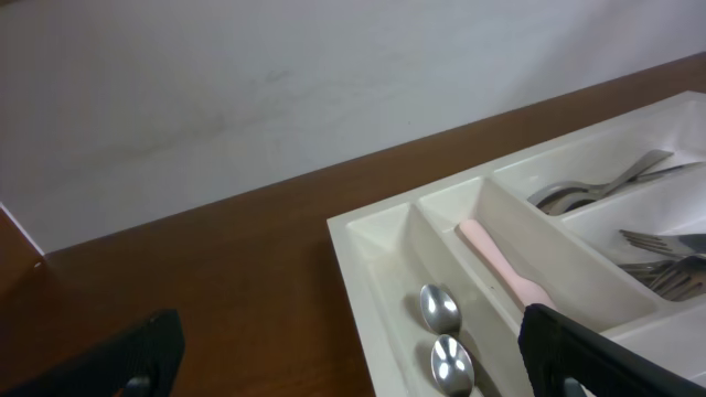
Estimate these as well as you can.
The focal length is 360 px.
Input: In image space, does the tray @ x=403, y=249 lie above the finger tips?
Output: Yes
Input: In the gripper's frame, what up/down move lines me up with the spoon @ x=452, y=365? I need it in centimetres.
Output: Down by 12.6 centimetres
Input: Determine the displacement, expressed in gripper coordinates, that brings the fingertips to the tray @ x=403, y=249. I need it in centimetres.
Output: Right by 5.1 centimetres, then down by 13.9 centimetres, then forward by 24.1 centimetres
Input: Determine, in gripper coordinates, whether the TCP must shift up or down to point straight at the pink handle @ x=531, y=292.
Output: Down
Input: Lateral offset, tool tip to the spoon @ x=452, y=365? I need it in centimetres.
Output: Right by 6.4 centimetres
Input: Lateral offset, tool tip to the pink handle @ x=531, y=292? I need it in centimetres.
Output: Right by 14.3 centimetres
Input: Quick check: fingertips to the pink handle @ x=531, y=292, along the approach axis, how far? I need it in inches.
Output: 6.1 inches
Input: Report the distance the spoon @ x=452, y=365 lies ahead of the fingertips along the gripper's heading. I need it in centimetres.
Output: 8.9 centimetres
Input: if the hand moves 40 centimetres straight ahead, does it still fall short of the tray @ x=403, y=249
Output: No
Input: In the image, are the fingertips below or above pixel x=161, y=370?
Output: Above
